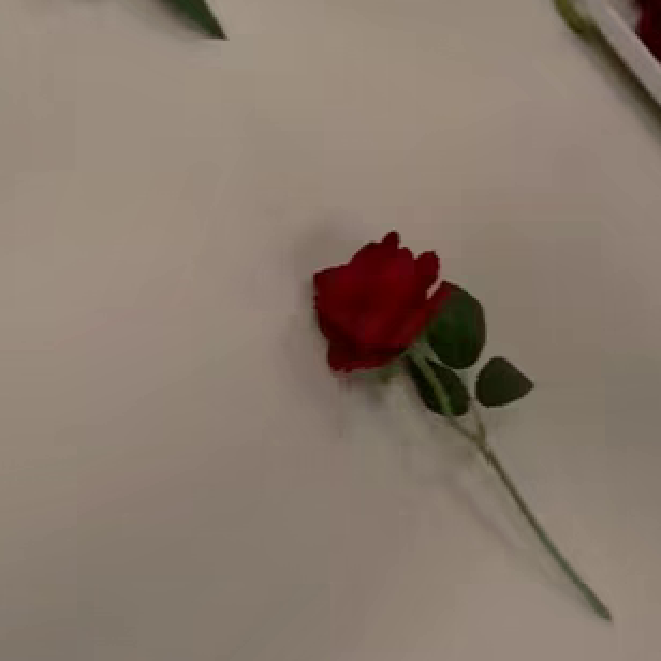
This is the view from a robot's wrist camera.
For a two-finger grasp, how wide is the deep red bloom located at (x=380, y=301)?
A) 12 centimeters
B) 8 centimeters

B) 8 centimeters

Let me check the distance from the big green leaf located at (x=458, y=335) to the deep red bloom located at (x=380, y=301).
A) 4 centimeters
B) 8 centimeters

B) 8 centimeters

Camera distance of the deep red bloom located at (x=380, y=301)?
A) 33 centimeters
B) 50 centimeters

B) 50 centimeters

